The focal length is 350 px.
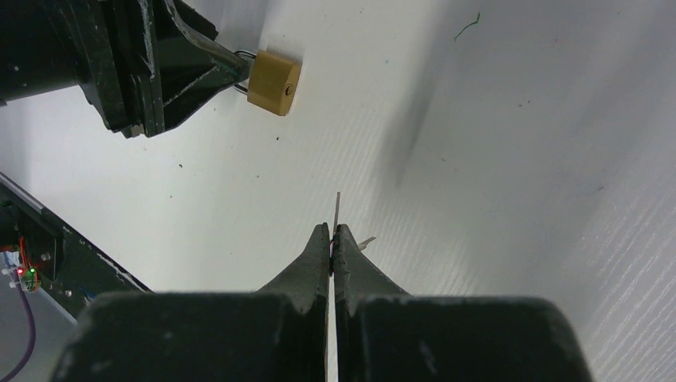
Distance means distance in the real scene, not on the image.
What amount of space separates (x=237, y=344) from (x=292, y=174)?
0.22m

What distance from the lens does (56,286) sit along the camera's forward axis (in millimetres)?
438

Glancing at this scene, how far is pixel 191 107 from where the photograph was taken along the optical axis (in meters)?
0.22

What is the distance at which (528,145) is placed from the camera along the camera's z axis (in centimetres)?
18.0

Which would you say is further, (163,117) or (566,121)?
(163,117)

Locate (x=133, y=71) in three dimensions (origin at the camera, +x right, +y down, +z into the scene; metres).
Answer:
(-0.099, -0.059, 0.167)

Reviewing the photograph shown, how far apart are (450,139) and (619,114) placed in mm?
77

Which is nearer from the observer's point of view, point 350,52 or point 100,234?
point 350,52

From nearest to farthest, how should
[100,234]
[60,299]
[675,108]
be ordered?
[675,108], [100,234], [60,299]

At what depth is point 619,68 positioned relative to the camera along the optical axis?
158 millimetres

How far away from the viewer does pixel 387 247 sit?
226 mm

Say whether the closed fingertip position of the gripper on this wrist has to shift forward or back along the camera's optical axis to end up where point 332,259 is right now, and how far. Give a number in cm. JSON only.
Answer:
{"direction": "back", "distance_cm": 4.6}

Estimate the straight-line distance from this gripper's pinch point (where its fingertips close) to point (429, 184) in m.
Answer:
0.08

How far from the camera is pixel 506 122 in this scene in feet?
0.60

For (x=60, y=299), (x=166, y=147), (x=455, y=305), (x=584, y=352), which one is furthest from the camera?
(x=60, y=299)

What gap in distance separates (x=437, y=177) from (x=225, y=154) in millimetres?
166

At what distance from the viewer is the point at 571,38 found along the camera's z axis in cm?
16.4

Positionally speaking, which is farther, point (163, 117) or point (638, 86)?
point (163, 117)

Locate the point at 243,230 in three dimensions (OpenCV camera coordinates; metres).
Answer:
(-0.076, 0.031, 0.281)

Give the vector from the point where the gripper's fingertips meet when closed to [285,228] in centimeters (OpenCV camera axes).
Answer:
(-3.7, 1.0, 11.2)

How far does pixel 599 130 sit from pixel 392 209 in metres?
0.11

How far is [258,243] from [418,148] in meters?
0.15

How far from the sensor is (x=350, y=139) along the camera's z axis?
0.23 metres

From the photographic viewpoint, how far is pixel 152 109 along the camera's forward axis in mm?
185

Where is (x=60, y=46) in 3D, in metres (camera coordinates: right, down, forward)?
(-0.120, -0.063, 0.148)

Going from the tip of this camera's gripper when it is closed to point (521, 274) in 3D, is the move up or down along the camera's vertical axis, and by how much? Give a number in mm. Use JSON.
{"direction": "down", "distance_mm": 30}

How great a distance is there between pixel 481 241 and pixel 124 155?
329mm
